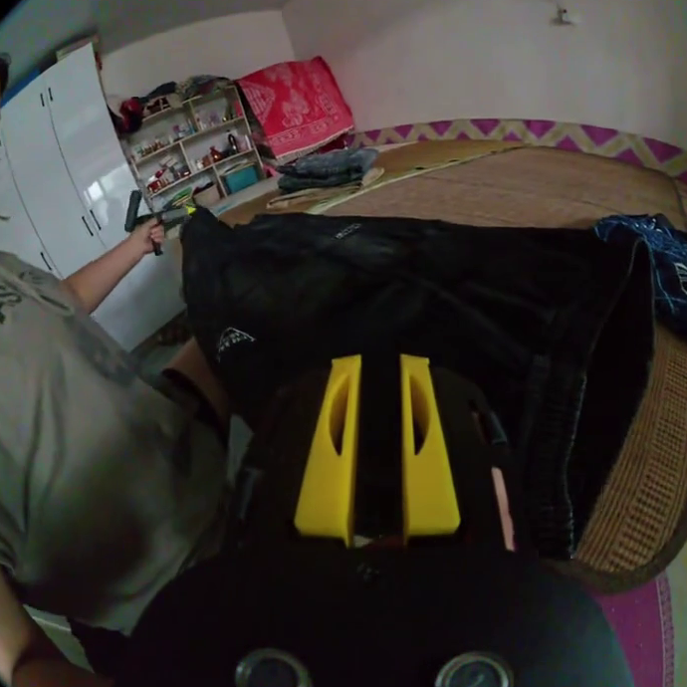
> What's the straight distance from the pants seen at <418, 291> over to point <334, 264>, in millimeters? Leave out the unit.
189
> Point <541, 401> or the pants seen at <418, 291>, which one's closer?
point <541, 401>
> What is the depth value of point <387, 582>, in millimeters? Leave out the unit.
40
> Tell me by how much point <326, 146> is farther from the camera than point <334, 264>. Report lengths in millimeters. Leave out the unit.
1947
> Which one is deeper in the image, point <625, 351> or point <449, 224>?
point <449, 224>
